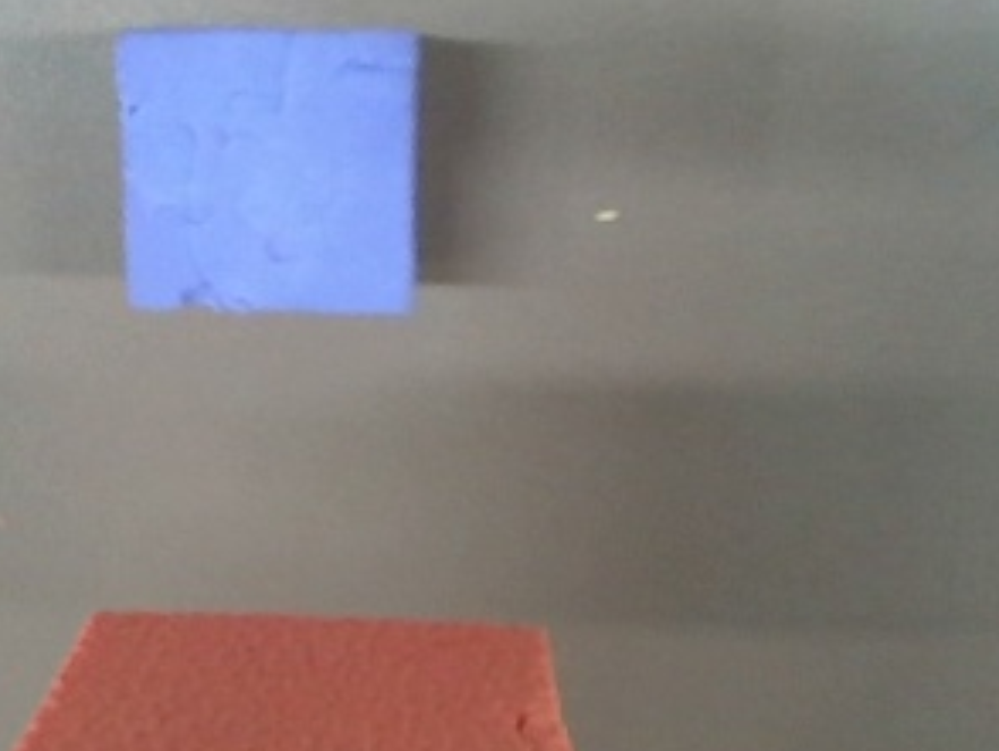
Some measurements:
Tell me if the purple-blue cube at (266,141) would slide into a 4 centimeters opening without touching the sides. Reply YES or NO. NO.
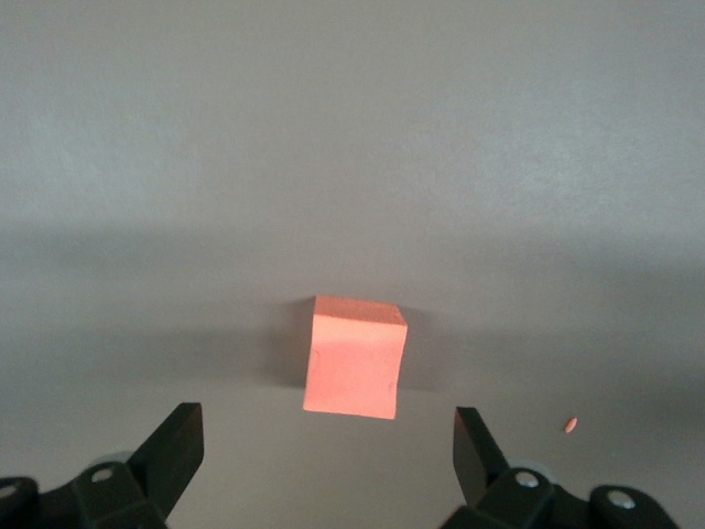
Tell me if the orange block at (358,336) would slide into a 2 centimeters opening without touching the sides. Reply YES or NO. NO.
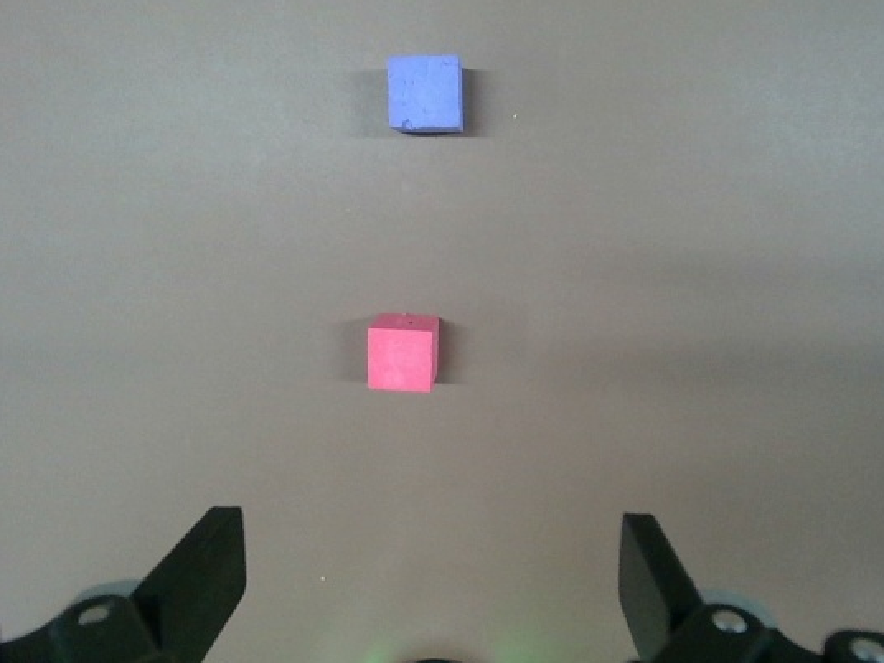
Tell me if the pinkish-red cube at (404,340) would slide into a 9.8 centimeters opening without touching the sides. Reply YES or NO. YES.
